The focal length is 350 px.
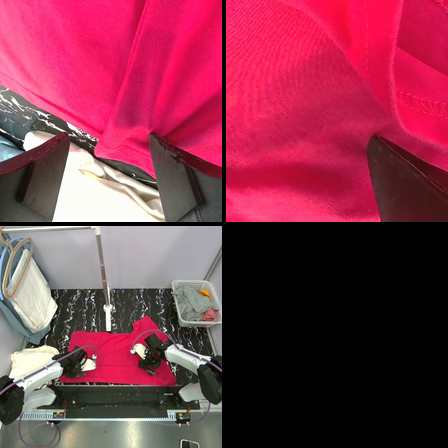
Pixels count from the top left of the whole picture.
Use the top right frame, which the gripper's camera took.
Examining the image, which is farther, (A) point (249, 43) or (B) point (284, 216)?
(B) point (284, 216)

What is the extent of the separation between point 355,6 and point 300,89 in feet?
0.112

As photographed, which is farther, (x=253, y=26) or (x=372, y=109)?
(x=372, y=109)

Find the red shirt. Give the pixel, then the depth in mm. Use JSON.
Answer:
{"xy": [271, 58], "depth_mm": 119}

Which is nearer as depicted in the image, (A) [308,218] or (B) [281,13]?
(B) [281,13]

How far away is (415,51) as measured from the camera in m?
0.128

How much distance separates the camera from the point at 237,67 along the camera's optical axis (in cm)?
11.9

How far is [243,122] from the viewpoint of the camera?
128 millimetres

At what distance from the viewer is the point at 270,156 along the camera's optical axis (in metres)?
0.138

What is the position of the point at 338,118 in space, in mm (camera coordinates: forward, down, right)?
(134, 3, 0)

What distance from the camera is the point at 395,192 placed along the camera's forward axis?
12.0 cm

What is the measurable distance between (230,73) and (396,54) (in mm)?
59

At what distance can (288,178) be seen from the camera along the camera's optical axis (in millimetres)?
143

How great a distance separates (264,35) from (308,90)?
0.083ft

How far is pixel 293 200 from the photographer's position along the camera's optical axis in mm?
145

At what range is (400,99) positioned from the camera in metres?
0.129

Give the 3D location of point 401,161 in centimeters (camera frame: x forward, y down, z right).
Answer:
(11.4, 1.6, 2.0)
